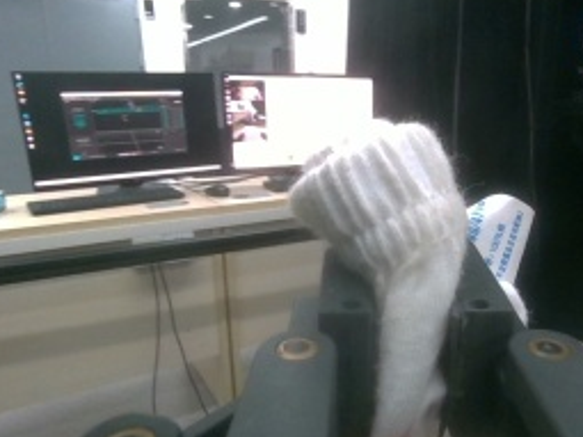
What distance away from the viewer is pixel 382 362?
0.081 meters

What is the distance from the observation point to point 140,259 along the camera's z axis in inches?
42.57

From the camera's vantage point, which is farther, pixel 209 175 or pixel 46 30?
pixel 46 30

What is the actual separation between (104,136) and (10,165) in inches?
104.11

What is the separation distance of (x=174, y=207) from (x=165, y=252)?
453 mm

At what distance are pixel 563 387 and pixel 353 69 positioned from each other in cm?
221.0

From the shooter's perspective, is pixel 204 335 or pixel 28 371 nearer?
pixel 28 371

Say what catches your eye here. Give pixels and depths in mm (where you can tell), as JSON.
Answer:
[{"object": "cloth", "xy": [382, 211], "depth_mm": 82}, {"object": "white tag", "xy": [497, 232]}]

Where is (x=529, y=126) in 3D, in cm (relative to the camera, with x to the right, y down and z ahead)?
(73.6, -28.4, 147.2)

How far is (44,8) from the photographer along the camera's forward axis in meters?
3.839

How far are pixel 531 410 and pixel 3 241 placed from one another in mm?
1393

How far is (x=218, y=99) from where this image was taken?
181.0 centimetres

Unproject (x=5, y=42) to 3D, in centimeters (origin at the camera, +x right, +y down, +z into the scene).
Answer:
(-198.4, -123.0, 377.0)

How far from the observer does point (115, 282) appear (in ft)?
4.704

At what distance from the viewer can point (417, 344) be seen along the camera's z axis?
8.0 centimetres

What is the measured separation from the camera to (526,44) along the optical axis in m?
1.438

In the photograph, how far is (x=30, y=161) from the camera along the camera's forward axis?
159.7cm

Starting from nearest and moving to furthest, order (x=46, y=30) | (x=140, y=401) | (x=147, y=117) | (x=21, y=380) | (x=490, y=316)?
1. (x=490, y=316)
2. (x=21, y=380)
3. (x=140, y=401)
4. (x=147, y=117)
5. (x=46, y=30)
